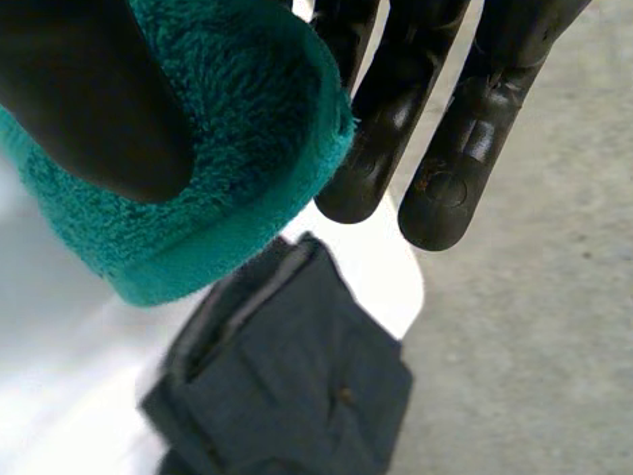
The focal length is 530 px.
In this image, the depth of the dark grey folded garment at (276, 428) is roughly 13.6 in.
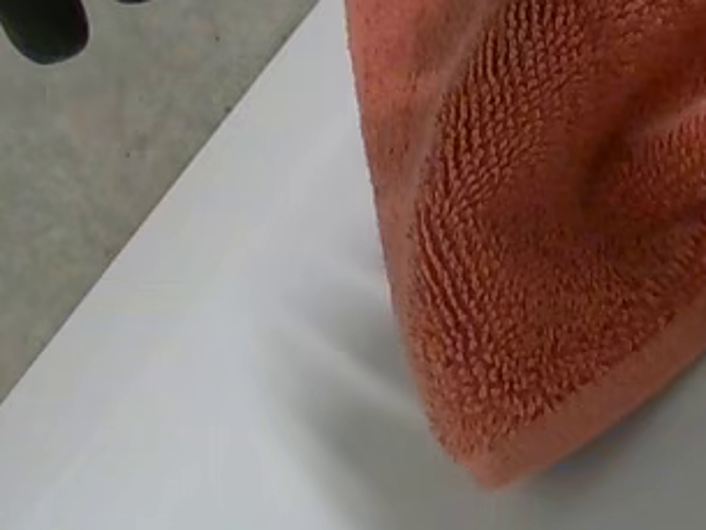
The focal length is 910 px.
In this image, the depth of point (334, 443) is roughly 9.1 in.
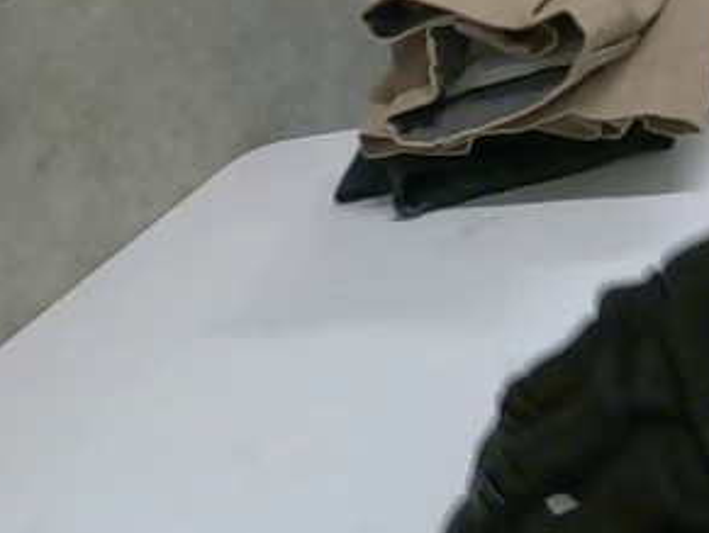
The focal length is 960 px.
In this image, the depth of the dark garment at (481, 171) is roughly 25.9 in.
